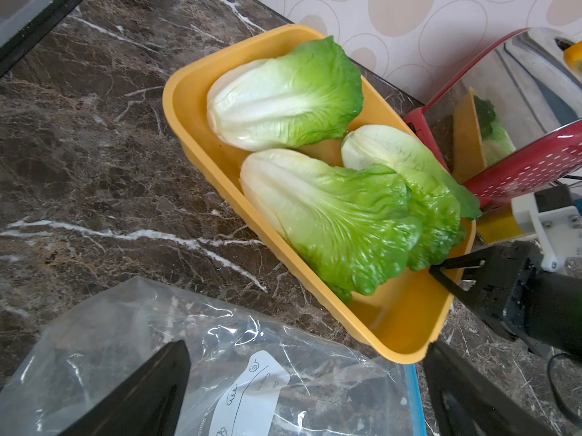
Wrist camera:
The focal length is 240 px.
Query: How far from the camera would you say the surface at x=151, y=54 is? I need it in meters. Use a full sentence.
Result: The depth of the surface at x=151, y=54 is 0.316m.
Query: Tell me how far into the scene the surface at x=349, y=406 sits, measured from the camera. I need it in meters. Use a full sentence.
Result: The distance from the camera to the surface at x=349, y=406 is 0.259m.
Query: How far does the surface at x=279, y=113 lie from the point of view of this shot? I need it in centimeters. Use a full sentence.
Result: The estimated depth of the surface at x=279, y=113 from the camera is 24.2cm.
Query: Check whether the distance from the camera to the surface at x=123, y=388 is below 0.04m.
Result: no
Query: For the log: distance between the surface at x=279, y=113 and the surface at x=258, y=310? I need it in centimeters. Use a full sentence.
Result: The straight-line distance between the surface at x=279, y=113 and the surface at x=258, y=310 is 19.1cm.
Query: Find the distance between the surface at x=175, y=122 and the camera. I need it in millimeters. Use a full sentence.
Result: The surface at x=175, y=122 is at a depth of 202mm.
